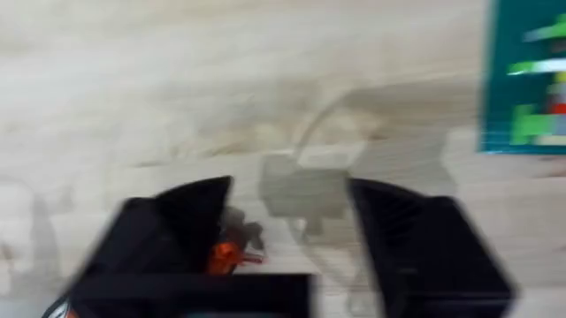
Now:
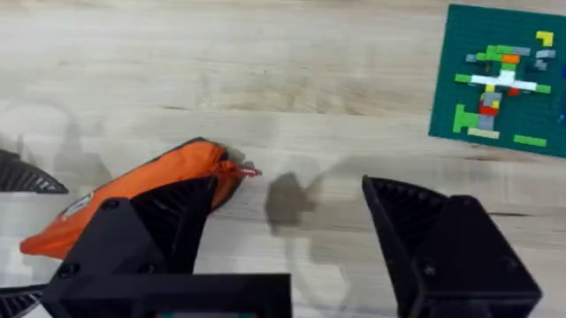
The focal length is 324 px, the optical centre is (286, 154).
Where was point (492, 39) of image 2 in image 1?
[558, 0]
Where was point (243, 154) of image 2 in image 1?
[242, 211]
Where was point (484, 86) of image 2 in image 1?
[551, 75]
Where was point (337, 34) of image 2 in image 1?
[334, 32]
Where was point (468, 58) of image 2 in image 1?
[524, 38]
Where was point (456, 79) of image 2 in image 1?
[510, 70]
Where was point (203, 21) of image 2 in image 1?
[159, 47]
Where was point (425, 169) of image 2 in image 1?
[482, 198]
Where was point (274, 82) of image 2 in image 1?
[264, 112]
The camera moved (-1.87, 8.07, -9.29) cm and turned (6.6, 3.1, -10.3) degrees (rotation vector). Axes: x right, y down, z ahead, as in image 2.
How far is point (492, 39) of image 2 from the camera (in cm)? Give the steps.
In image 1: (558, 0)
Lens distortion: small
Without the rotation = (558, 0) rotated by (-6.6, -3.1, 10.3) degrees = (538, 93)
Disparity in y = 93 - 39 = 54 px
Pixels from centre = 93 - 154 = -61 px
Depth = (focal length * move down - pixels from centre * move ahead) / disparity = (324 * 8.07 - (-61) * (-9.29)) / 54 = (2614.68 - 566.69) / 54 = 2047.99 / 54 = 37.9 cm
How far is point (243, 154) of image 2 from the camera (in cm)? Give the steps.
In image 1: (242, 211)
Lens distortion: small
Without the rotation = (242, 211) rotated by (-6.6, -3.1, 10.3) degrees = (209, 240)
Disparity in y = 240 - 154 = 86 px
Pixels from centre = 240 - 154 = 86 px
Depth = (focal length * move down - pixels from centre * move ahead) / disparity = (324 * 8.07 - 86 * (-9.29)) / 86 = (2614.68 - (-798.94)) / 86 = 3413.62 / 86 = 39.7 cm
